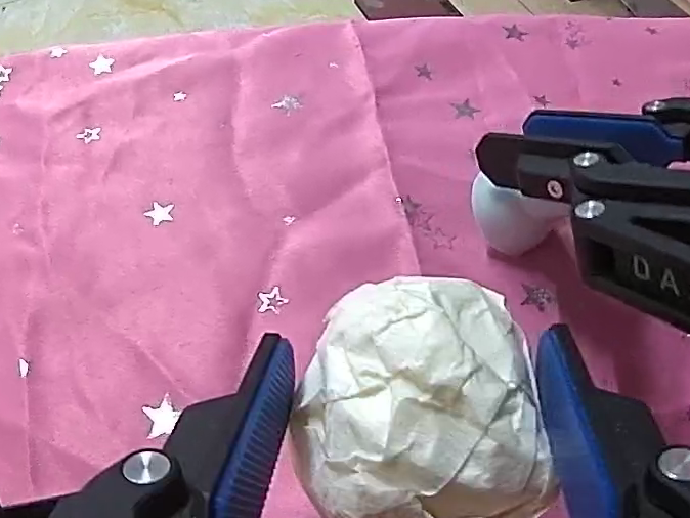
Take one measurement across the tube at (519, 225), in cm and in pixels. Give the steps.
Actual span ≈ 2.9 cm
Endpoints: (470, 207), (548, 236)
Span in pixels = sqrt((548 - 470)^2 + (236 - 207)^2) = 83 px
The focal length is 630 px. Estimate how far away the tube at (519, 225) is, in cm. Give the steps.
Distance = focal length * actual span / span in pixels = 630 * 2.9 / 83 = 22.0 cm
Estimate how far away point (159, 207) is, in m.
0.218
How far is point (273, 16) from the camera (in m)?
1.621
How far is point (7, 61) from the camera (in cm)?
25.7
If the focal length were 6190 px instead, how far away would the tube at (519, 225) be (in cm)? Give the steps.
Distance = focal length * actual span / span in pixels = 6190 * 2.9 / 83 = 216.3 cm
